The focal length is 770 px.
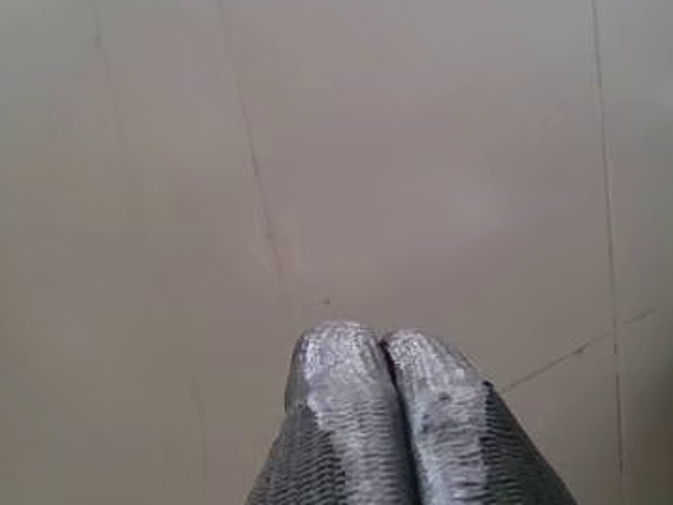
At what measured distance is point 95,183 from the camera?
0.844ft

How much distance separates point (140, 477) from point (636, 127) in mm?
303

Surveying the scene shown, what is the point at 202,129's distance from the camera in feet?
0.900

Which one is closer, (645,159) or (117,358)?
(117,358)

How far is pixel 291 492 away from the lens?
0.064 metres

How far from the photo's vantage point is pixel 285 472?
2.63 inches

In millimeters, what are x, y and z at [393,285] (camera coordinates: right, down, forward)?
(24, 15, 335)

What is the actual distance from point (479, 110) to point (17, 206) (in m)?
0.200

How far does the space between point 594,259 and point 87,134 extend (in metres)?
0.274

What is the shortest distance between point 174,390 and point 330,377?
22.5cm

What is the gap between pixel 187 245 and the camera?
279 mm

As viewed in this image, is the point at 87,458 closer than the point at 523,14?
Yes

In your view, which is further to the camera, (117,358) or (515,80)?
(515,80)

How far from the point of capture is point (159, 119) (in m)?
0.265

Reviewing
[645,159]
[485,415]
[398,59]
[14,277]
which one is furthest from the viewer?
[645,159]

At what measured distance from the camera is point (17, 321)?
253 millimetres

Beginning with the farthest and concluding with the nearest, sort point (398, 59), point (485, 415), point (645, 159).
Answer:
1. point (645, 159)
2. point (398, 59)
3. point (485, 415)

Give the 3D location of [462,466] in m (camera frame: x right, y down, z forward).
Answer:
(0.011, 0.018, 0.065)

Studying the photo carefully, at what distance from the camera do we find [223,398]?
30.0cm

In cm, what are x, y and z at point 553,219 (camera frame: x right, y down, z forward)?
(10.9, -1.6, 38.6)

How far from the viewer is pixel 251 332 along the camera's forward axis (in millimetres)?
300

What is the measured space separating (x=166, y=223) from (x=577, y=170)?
0.715 ft

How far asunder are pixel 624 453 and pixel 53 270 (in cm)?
35.7
